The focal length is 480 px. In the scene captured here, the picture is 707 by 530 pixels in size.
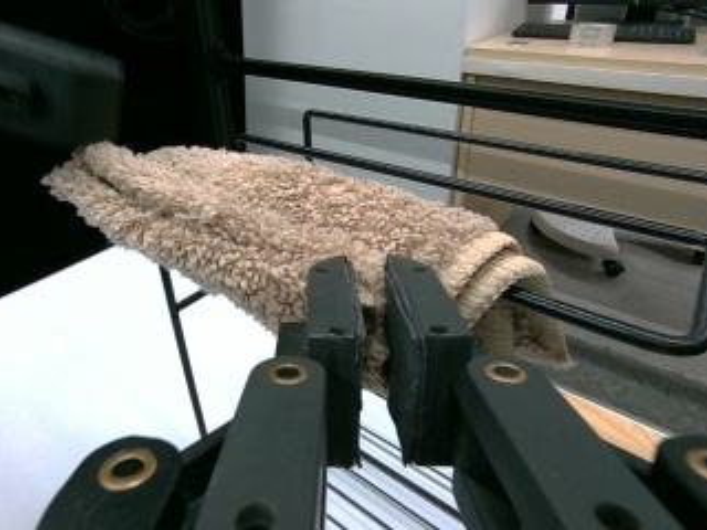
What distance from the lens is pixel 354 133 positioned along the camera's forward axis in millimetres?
1598

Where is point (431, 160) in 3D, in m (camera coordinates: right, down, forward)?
(0.237, -0.321, 1.485)

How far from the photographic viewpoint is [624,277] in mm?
1664

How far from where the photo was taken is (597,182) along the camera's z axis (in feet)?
4.186

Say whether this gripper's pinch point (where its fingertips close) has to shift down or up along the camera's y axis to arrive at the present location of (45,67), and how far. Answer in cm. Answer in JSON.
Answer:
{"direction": "up", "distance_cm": 5.9}

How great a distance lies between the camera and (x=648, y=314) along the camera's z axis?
1.495 metres

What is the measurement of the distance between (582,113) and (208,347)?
78.7 cm

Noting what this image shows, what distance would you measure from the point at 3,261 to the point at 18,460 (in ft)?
4.190

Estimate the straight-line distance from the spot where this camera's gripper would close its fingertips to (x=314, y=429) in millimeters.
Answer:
58

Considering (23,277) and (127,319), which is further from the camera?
(23,277)

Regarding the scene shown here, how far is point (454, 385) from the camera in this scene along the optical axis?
76 mm

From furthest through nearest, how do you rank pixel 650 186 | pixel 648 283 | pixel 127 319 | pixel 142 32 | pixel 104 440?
pixel 648 283, pixel 142 32, pixel 650 186, pixel 127 319, pixel 104 440

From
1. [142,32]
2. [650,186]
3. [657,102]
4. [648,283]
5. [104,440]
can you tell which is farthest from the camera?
[648,283]

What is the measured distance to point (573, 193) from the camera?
1323 millimetres

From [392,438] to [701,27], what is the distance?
1.587 metres

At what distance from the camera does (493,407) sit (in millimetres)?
62

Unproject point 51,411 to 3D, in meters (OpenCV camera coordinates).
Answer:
(-0.270, 0.132, 0.411)

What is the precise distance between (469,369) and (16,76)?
0.136m

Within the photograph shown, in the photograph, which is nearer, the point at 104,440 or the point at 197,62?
the point at 104,440

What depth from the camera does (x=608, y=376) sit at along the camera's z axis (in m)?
1.289

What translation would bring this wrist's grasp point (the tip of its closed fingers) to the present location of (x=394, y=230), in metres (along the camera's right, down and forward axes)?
(0.009, -0.015, 0.013)

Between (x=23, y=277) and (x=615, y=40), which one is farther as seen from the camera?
(x=23, y=277)

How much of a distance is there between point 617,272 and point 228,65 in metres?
1.418

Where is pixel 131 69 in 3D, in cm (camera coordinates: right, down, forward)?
(-67.1, -59.1, 140.1)

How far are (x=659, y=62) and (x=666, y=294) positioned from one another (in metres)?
0.803

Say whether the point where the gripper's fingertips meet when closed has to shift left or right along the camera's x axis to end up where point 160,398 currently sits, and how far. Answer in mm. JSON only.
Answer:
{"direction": "left", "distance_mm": 178}

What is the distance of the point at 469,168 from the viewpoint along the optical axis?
1.470 meters
